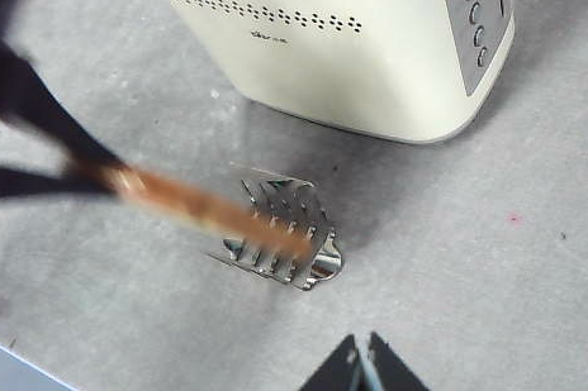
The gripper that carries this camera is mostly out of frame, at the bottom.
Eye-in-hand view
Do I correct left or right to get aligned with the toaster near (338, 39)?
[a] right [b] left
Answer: b
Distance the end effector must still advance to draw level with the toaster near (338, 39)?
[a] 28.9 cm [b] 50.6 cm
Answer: a
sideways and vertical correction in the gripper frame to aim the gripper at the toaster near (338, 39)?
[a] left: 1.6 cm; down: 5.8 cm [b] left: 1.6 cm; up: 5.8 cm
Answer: b
